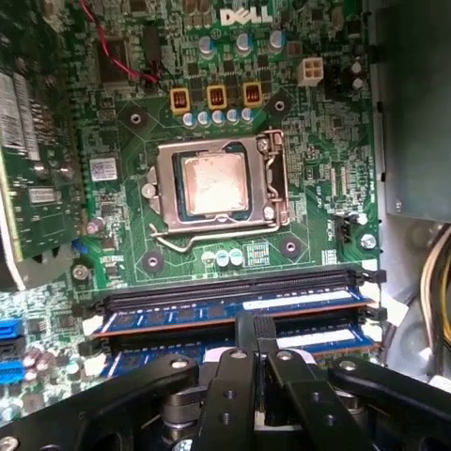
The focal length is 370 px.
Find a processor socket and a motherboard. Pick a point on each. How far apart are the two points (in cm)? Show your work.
Processor socket: pixel (209, 185), depth ≈ 19.2 cm
Motherboard: pixel (172, 145), depth ≈ 19.0 cm
Offset across the image ≈ 2.8 cm
Depth offset = 19.2 - 19.0 = 0.2 cm
Total distance = √(offset across the image² + depth offset²) = √(2.8² + 0.2²) = 2.8 cm
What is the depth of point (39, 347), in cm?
20.3
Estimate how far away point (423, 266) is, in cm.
21.7
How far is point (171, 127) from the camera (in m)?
0.191
